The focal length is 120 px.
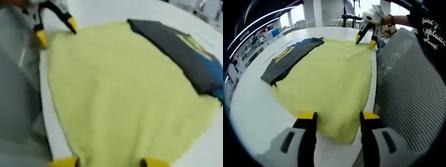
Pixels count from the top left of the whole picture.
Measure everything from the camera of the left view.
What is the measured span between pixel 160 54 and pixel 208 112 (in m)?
0.150

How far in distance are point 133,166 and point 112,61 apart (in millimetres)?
168

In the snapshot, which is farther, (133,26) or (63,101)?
(133,26)

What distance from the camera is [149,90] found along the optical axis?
175 mm

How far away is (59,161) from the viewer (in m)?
0.085

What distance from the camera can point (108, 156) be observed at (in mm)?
111

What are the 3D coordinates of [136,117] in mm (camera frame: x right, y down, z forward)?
(31, 41, 144)

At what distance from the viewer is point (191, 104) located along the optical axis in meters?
0.160

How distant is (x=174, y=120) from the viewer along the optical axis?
142 millimetres

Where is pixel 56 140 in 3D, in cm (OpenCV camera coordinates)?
(-6.4, 6.4, 12.0)

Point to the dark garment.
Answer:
(191, 61)

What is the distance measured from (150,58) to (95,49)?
11.0 cm

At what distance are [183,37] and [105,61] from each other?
0.983 ft

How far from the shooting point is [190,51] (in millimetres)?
270

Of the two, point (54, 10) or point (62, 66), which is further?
point (54, 10)

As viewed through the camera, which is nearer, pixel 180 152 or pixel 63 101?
pixel 180 152

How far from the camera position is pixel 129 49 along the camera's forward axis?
0.814ft

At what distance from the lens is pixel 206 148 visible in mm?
113
